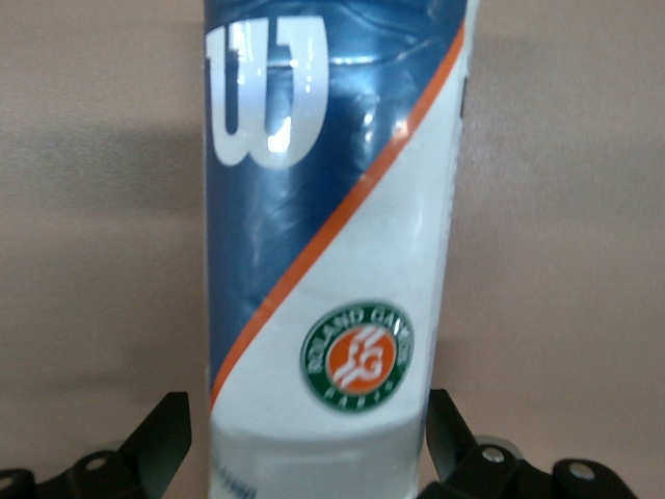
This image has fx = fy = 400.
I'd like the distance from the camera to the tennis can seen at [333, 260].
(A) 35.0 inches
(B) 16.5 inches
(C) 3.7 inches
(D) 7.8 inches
(C) 3.7 inches
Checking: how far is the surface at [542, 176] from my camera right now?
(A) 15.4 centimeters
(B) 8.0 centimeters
(A) 15.4 centimeters
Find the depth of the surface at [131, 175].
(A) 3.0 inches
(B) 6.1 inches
(B) 6.1 inches
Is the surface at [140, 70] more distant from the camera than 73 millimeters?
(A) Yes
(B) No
(A) Yes
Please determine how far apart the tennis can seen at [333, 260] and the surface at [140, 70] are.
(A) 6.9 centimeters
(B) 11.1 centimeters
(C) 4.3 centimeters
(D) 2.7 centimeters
(B) 11.1 centimeters
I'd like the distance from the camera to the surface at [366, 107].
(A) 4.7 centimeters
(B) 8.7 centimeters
(B) 8.7 centimeters
